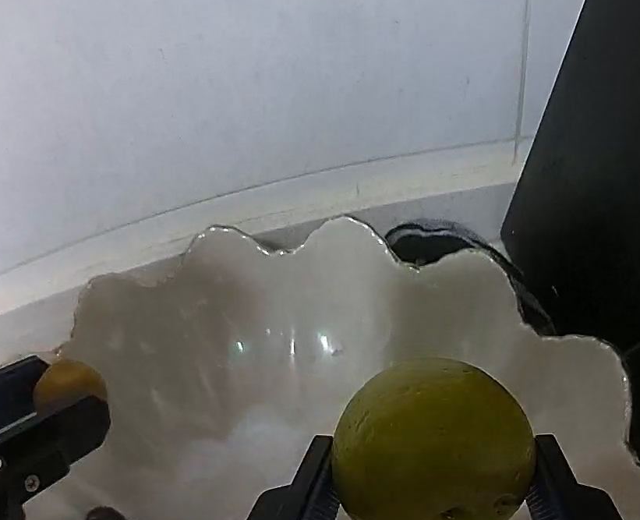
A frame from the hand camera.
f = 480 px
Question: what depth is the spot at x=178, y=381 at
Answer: roughly 21.9 cm

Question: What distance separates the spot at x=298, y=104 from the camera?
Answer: roughly 23.6 cm

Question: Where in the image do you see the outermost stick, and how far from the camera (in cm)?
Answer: I can't tell, because I don't see any outermost stick.

